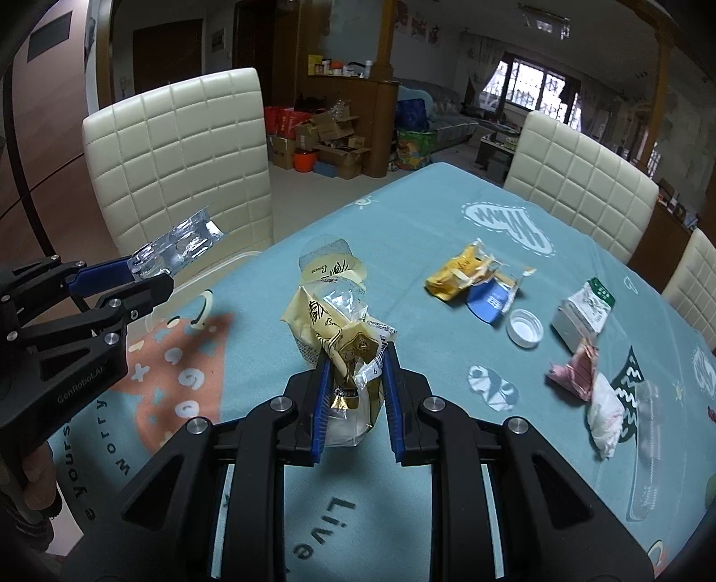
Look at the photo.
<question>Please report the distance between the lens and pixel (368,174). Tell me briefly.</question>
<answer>The z-distance from the camera to pixel (368,174) is 2.271 m.</answer>
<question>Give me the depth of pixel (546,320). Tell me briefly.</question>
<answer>The distance between the lens and pixel (546,320) is 0.251 m.</answer>
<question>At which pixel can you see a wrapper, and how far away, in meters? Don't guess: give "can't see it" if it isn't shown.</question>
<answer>(339,313), 0.114 m</answer>
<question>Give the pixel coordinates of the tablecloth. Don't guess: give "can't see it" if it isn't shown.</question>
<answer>(402,223)</answer>
